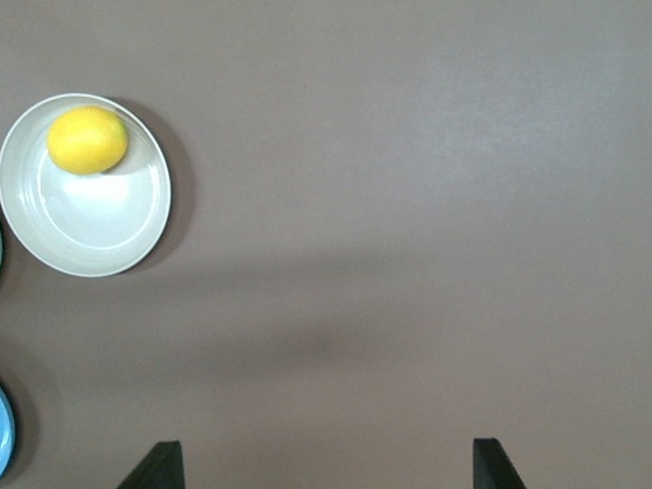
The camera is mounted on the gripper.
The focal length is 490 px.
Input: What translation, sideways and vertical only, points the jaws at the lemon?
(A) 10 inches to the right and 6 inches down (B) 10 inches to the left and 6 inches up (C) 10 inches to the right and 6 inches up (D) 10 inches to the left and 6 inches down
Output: (B) 10 inches to the left and 6 inches up
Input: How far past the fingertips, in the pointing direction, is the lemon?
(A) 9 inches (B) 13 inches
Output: (B) 13 inches
